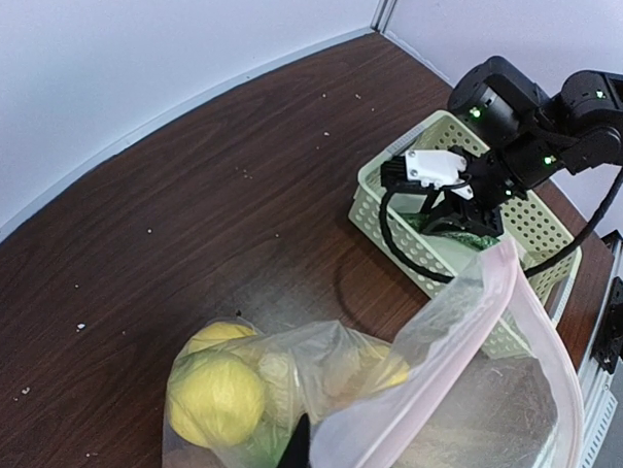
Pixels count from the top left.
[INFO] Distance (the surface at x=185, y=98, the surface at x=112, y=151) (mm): 138
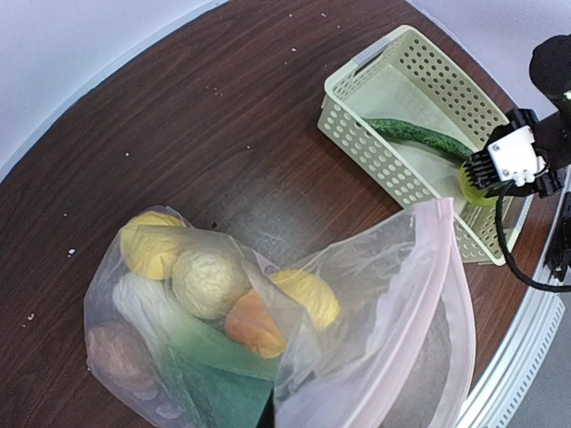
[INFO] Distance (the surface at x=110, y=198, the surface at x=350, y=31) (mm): 446
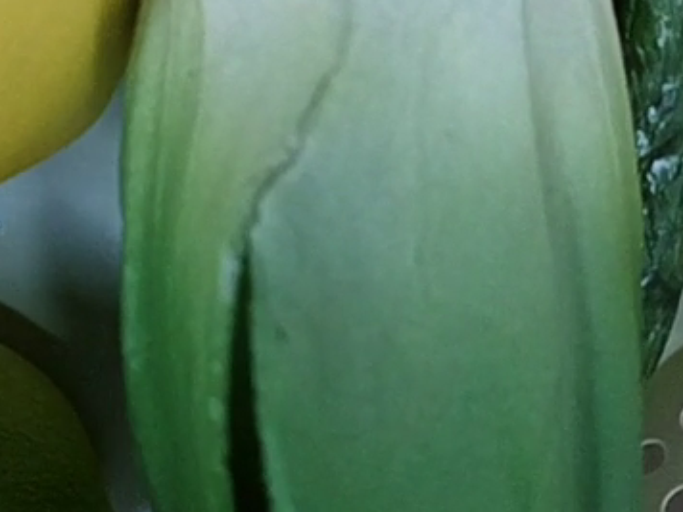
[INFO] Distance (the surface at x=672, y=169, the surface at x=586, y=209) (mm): 44
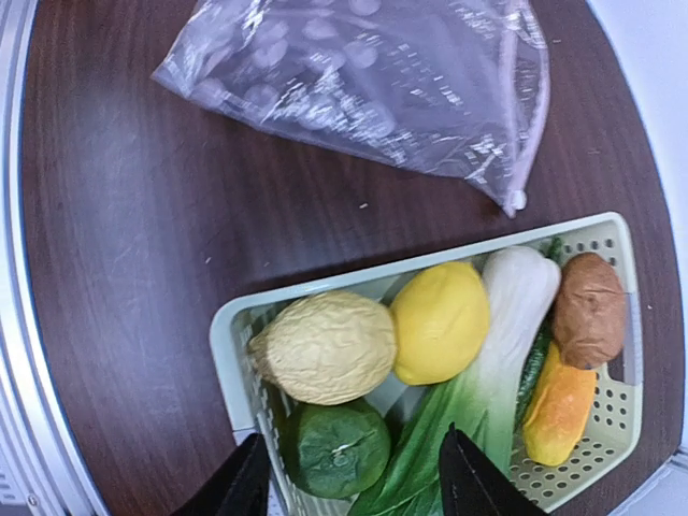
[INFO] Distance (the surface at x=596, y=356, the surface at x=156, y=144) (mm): 357
